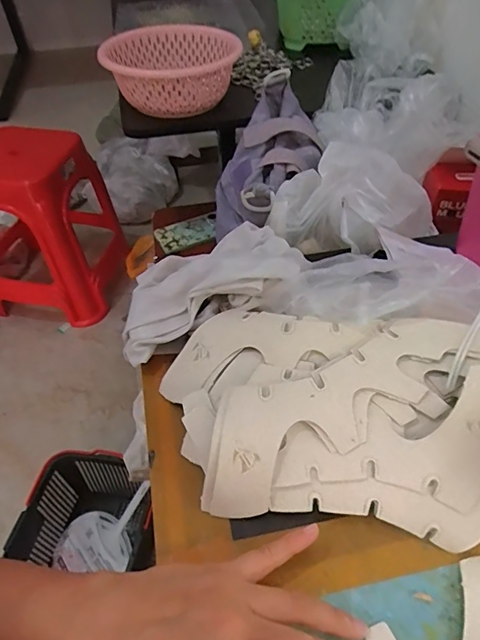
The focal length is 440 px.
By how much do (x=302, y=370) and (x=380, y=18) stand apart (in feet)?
2.671

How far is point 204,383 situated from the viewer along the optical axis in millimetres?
350

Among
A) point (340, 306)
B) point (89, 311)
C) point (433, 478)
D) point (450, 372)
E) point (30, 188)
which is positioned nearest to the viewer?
point (433, 478)

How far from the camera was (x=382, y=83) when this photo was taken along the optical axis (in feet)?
2.372

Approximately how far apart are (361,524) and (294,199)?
349 mm

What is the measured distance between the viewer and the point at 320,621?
9.77 inches

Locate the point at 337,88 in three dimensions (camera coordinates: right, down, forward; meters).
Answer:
(0.163, -0.389, 0.739)

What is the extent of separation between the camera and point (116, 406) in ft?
3.998

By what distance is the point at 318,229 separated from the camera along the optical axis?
49.8cm

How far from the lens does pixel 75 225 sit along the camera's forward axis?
5.126 ft

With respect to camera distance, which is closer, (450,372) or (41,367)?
(450,372)

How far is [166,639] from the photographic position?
0.227 metres

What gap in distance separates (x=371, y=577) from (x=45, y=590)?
20.2 cm

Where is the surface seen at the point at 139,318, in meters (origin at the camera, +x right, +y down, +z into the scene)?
(-0.089, -0.002, 0.392)

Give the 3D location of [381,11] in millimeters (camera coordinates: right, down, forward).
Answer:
(267, -581, 832)

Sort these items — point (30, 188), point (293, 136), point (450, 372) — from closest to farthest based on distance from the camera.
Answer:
1. point (450, 372)
2. point (293, 136)
3. point (30, 188)

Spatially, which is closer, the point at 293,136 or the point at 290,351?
the point at 290,351

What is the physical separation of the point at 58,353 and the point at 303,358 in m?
1.192

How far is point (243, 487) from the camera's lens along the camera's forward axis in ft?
0.969

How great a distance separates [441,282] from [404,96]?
40.8 cm

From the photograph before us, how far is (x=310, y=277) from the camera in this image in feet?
1.170

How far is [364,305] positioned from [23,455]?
1.088 meters

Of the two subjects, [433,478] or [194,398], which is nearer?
[433,478]
